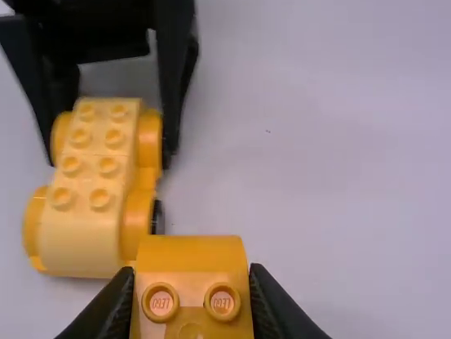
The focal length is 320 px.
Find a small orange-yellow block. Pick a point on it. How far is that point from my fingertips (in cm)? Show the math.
Where the fingertips would meet: pixel (193, 283), depth ≈ 9.5 cm
Small orange-yellow block: pixel (190, 301), depth ≈ 8.4 cm
Ahead = object depth − fingertip depth = 8.4 − 9.5 = -1.1 cm
Right of the fingertips ≈ -0.1 cm
Down from the fingertips ≈ 0.1 cm
Distance = √(ahead² + right² + down²) = √((-1.1)² + (-0.1)² + 0.1²) = 1.1 cm
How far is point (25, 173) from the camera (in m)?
0.19
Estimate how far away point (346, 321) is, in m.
0.14
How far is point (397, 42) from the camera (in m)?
0.25
